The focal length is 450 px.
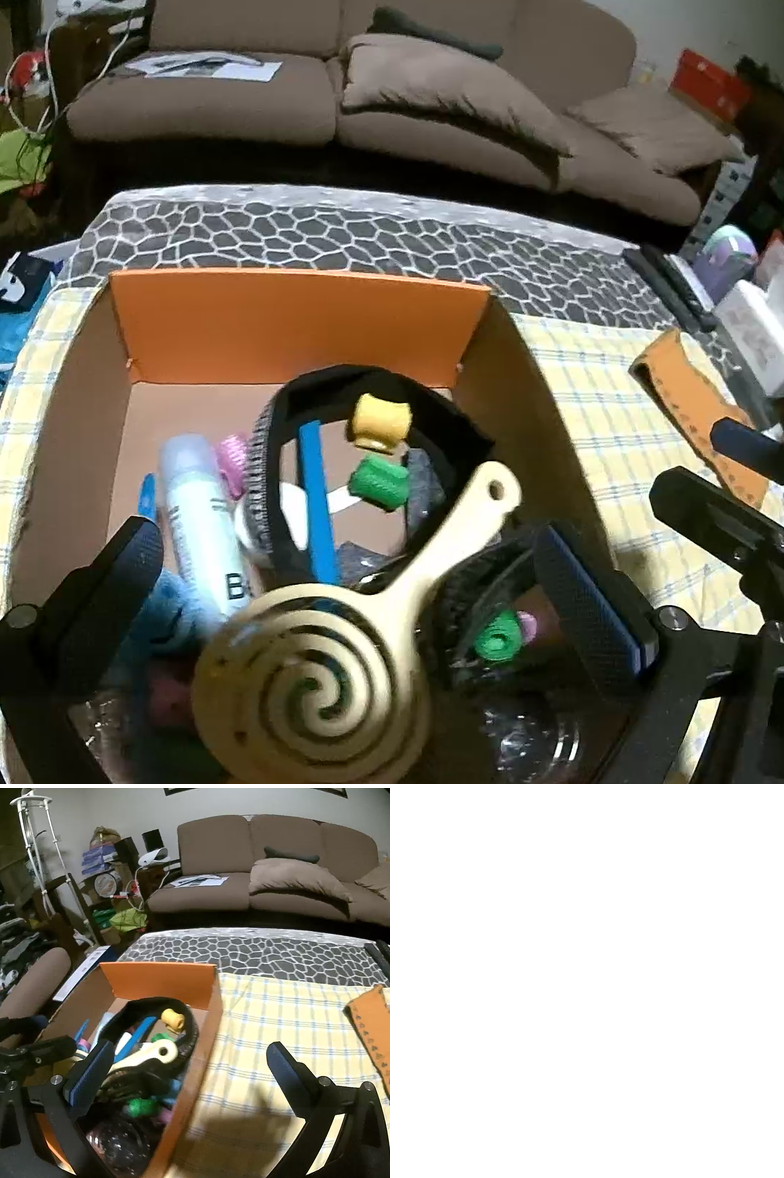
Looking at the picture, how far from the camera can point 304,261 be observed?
39.4cm

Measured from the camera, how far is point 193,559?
18.5 centimetres

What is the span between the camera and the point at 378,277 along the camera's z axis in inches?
9.86

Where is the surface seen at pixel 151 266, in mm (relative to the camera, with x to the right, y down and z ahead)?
(-212, -114, 346)

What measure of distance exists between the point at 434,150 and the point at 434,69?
7.37 inches

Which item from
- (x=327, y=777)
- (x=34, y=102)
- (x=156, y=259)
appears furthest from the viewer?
(x=34, y=102)

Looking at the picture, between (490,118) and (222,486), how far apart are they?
926 mm

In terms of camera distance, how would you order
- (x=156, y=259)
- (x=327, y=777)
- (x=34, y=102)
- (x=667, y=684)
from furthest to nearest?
1. (x=34, y=102)
2. (x=156, y=259)
3. (x=327, y=777)
4. (x=667, y=684)

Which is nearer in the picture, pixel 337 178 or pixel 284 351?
pixel 284 351

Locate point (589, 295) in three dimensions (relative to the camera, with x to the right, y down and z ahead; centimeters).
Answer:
(24.1, -11.6, 49.6)

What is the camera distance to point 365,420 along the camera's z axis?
0.269 metres

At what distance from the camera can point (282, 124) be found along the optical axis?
0.775 metres

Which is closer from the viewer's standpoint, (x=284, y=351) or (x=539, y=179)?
(x=284, y=351)

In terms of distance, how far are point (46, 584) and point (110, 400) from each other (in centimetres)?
12.6

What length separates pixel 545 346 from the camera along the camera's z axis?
40.2cm

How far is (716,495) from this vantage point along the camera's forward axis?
4.19 inches

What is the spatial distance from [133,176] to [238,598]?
38.59 inches

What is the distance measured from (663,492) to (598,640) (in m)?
0.068

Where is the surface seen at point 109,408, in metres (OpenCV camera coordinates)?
(-0.165, 0.009, 0.223)

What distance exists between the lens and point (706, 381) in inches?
17.34

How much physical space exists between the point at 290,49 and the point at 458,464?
1389mm

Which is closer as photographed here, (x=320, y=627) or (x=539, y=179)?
(x=320, y=627)

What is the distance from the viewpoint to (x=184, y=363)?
265mm
